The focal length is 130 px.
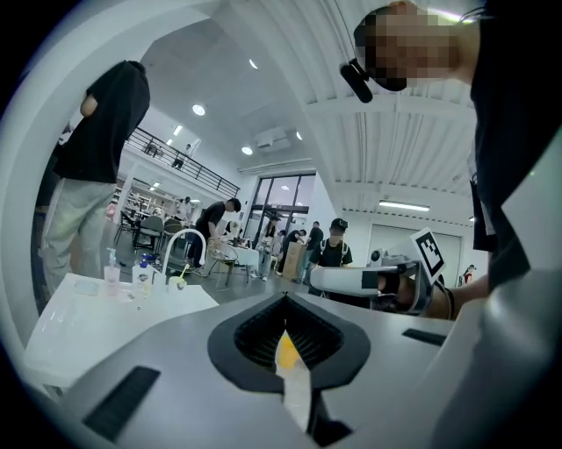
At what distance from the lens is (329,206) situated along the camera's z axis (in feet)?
15.226

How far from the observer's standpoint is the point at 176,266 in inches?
69.51

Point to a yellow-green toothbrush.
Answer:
(182, 270)

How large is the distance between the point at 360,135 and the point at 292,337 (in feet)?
7.409

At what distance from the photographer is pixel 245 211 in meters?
6.725

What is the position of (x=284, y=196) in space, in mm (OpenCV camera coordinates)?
(142, -1327, 6123)

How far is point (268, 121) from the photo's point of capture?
4.010 m

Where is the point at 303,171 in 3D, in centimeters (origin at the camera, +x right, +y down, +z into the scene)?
(95.7, -240.1, 563.6)

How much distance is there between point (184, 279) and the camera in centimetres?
163.7

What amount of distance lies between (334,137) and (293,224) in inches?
163.55

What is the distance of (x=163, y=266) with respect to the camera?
468 millimetres

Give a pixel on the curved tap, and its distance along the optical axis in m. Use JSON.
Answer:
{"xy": [169, 245], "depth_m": 0.486}

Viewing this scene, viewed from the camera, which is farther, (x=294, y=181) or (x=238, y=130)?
(x=294, y=181)

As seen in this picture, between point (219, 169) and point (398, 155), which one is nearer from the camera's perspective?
point (398, 155)

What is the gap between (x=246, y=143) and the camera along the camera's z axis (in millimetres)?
5345

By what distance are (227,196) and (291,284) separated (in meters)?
5.608

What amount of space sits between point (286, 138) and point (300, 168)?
140.0cm

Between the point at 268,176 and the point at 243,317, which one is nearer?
the point at 243,317

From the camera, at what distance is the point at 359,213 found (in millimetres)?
4140
